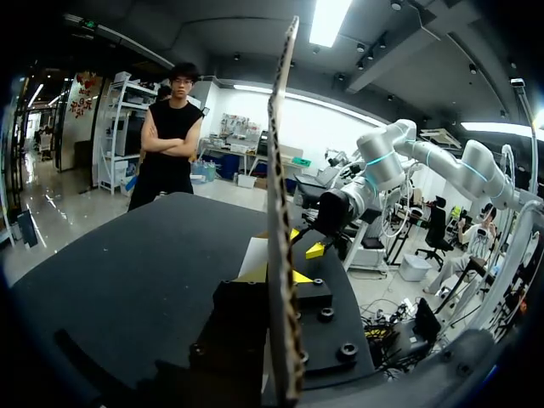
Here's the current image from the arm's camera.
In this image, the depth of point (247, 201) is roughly 323.0 cm.
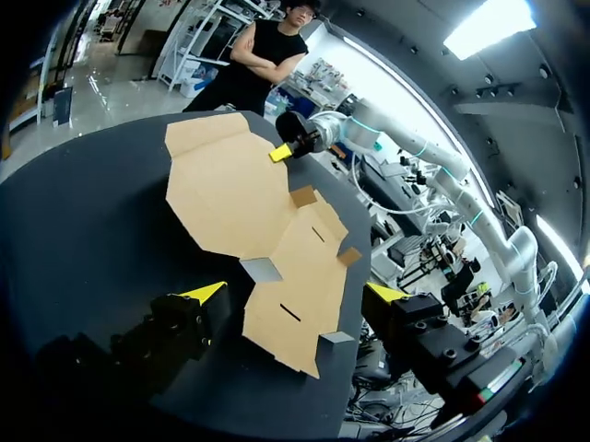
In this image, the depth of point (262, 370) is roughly 18.4 cm.
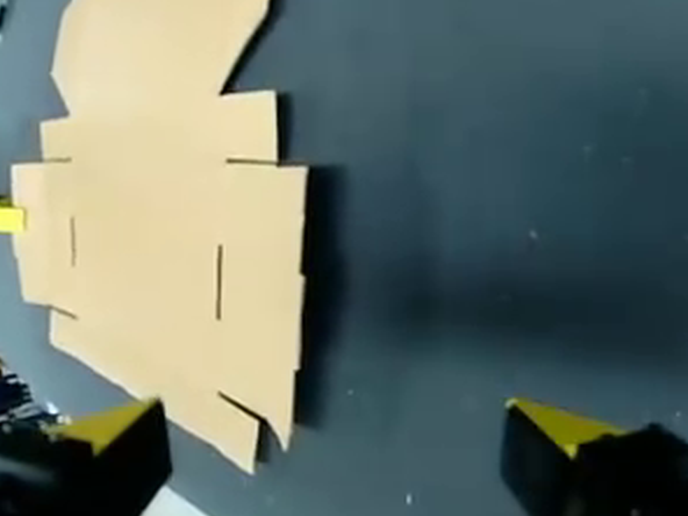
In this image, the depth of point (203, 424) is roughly 29.8 cm.
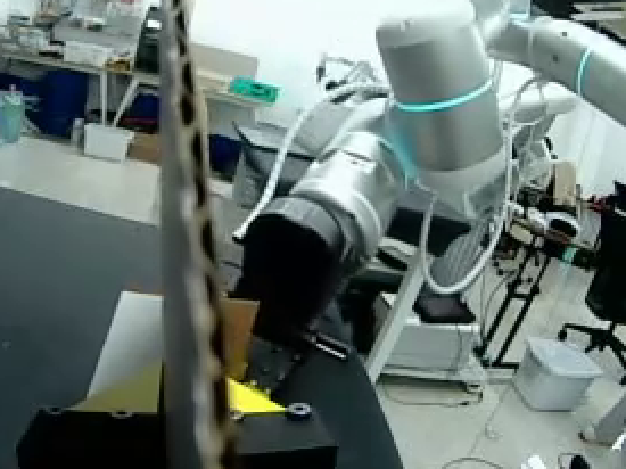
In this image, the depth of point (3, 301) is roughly 38.8 cm.
